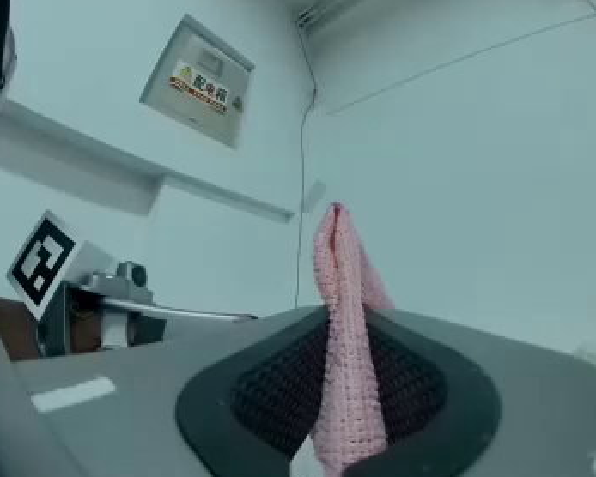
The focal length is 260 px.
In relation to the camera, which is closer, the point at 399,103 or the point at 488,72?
the point at 488,72

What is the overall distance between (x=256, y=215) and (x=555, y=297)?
1.243 m

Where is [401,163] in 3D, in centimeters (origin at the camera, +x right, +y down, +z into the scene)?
(47.4, -33.6, 109.3)

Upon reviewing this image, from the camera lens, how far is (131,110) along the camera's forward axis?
782mm

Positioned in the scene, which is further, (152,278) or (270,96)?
(270,96)

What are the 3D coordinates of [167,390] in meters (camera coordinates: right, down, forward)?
(-0.032, 0.037, 0.059)

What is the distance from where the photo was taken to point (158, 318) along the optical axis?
0.161 m

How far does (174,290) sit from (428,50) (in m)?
1.634

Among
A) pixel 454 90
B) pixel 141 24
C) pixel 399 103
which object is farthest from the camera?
pixel 399 103

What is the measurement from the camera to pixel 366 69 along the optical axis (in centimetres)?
129.6

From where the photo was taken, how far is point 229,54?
1138 millimetres

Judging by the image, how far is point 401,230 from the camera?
1.062 metres

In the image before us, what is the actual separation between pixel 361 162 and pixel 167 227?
3.051 ft

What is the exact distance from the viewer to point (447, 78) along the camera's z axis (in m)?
0.956

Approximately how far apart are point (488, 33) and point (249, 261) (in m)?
1.621

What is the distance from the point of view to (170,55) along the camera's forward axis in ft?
2.956

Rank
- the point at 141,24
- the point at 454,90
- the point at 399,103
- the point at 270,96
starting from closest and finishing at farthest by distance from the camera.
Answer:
the point at 141,24 → the point at 454,90 → the point at 399,103 → the point at 270,96

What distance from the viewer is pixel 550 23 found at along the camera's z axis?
1.882 ft

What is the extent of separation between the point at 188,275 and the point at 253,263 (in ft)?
1.001

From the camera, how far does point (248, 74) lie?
48.27 inches

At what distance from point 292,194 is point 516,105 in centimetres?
114.2

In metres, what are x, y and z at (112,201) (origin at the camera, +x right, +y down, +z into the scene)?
(-0.652, -0.100, 0.833)

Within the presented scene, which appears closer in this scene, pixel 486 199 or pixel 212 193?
pixel 486 199
